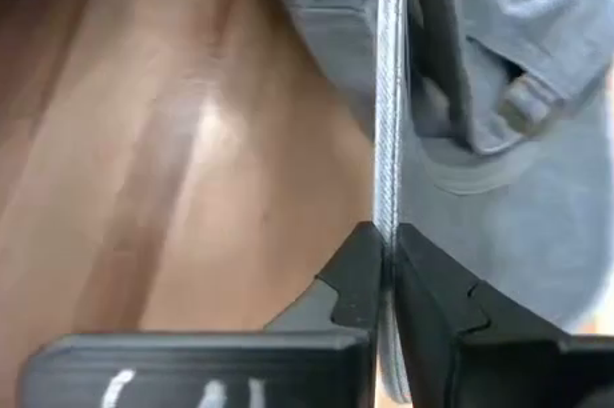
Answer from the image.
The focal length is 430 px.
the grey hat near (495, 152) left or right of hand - right
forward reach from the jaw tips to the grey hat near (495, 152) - 8 centimetres
